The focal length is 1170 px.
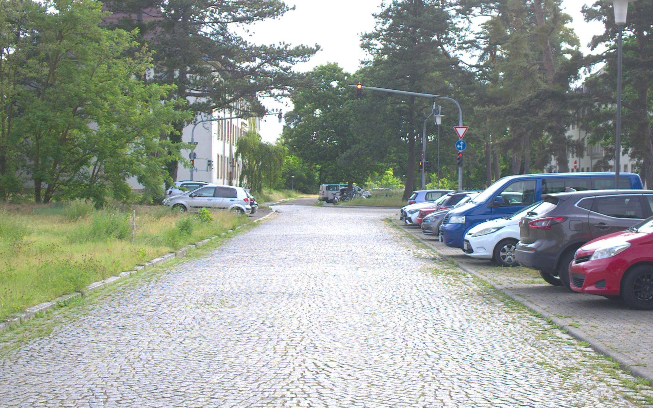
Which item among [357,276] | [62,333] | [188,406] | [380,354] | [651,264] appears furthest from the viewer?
[357,276]

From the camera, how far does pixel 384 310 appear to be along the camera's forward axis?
1492 cm

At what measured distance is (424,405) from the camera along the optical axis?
830 centimetres

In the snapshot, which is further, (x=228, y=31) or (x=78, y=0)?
(x=228, y=31)

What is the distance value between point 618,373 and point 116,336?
16.8ft

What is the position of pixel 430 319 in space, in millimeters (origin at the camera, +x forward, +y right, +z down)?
(14010, 1271, 1425)

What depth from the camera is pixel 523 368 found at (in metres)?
10.4

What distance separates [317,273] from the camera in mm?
20731

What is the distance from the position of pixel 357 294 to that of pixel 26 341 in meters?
5.83

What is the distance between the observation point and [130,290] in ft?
59.0

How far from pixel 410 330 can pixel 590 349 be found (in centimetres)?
194

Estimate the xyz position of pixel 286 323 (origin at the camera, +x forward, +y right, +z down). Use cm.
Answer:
(1326, -43, 140)

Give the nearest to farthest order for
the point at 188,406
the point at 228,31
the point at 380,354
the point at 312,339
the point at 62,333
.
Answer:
the point at 188,406 < the point at 380,354 < the point at 312,339 < the point at 62,333 < the point at 228,31

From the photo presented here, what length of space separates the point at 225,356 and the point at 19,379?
75.9 inches

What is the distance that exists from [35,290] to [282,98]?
52.6m

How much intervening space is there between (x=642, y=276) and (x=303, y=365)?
666 centimetres

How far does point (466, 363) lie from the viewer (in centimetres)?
1037

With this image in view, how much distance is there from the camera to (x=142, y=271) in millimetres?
20743

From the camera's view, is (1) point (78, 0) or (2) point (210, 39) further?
(2) point (210, 39)

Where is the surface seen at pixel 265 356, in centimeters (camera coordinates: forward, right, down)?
(1059, -53, 142)

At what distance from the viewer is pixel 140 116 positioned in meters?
47.5

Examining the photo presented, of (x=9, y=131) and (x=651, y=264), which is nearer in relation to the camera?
(x=651, y=264)

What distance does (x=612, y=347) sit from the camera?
12.0m
